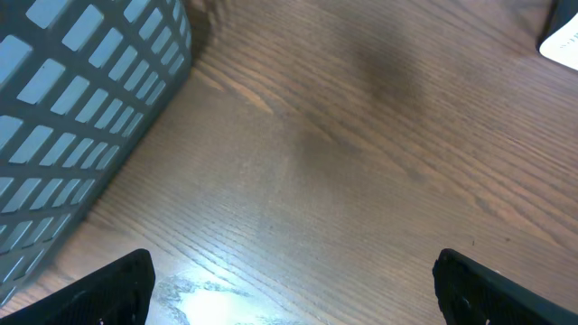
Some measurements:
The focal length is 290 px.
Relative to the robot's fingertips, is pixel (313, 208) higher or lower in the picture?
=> higher
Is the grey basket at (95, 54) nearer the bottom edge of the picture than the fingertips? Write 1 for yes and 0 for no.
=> 0
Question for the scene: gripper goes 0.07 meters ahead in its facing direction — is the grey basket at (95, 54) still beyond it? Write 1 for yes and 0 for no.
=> 1
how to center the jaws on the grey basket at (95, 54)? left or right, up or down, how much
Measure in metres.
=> left by 0.119, up by 0.054
